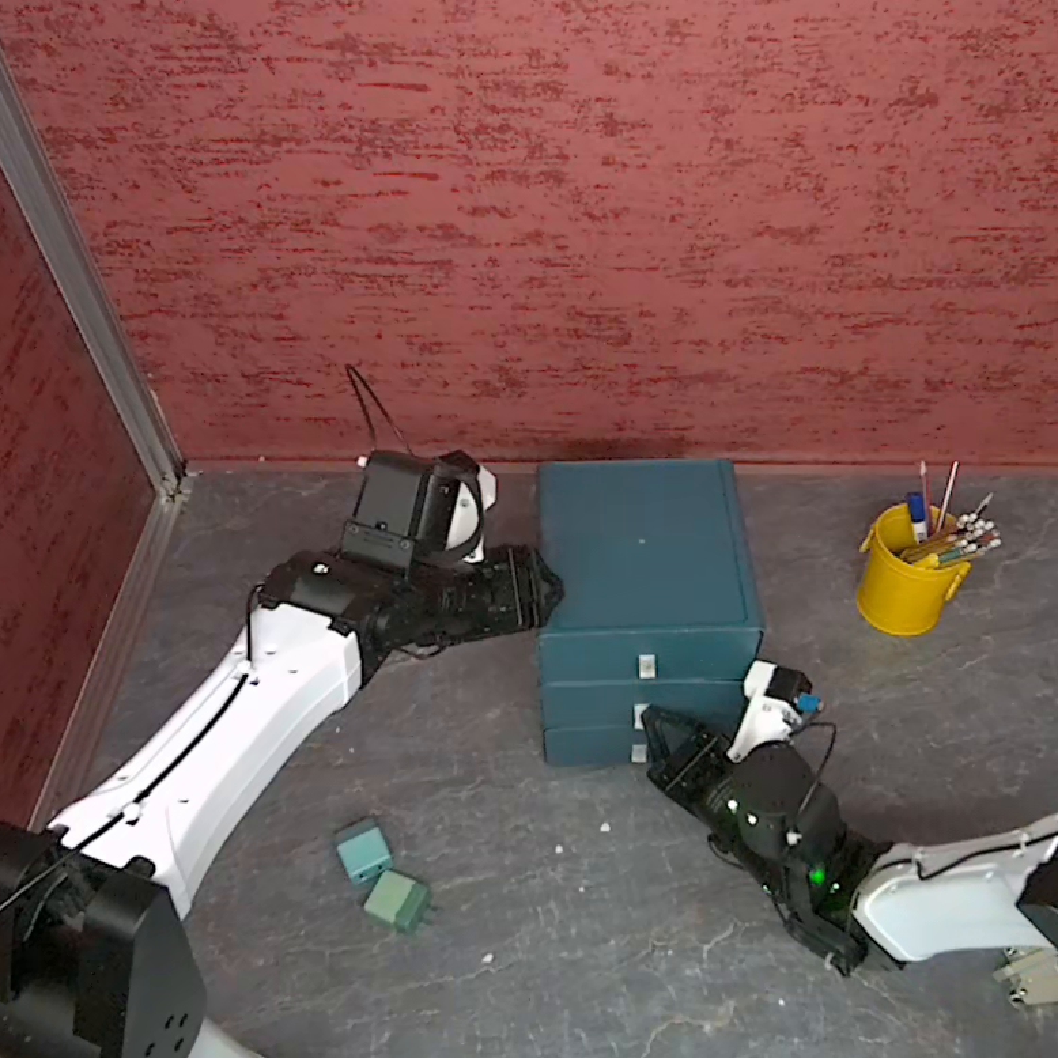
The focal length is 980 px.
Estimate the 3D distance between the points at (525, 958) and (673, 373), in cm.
65.9
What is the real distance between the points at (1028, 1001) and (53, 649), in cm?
98.6
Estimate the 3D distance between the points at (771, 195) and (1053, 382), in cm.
44.7
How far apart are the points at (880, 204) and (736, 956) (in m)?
0.736
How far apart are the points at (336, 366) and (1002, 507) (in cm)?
81.9
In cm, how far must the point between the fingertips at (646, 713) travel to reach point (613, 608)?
11.8
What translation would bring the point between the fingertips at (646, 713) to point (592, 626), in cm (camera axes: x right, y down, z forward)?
-4.9, -8.3, -7.1
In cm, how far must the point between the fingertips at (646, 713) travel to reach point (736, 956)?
22.4
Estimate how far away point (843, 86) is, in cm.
89.6
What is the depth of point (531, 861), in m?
0.912
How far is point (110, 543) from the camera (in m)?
1.145
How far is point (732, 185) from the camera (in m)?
0.970
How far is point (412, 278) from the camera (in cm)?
105.6
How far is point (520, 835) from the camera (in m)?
0.928
